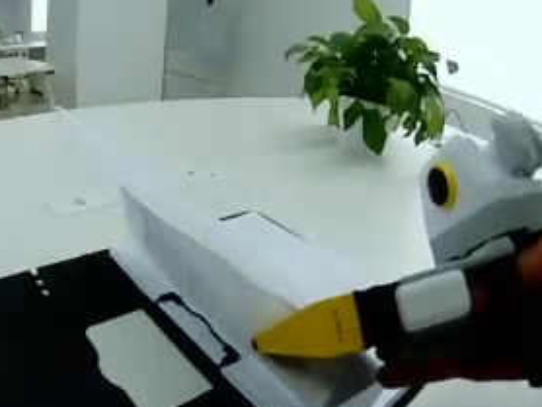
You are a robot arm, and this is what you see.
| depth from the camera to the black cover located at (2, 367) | 242 mm |
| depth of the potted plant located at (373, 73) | 886 mm |
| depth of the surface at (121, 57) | 2730 mm |
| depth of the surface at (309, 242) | 510 mm |
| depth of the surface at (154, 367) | 280 mm |
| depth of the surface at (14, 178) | 554 mm |
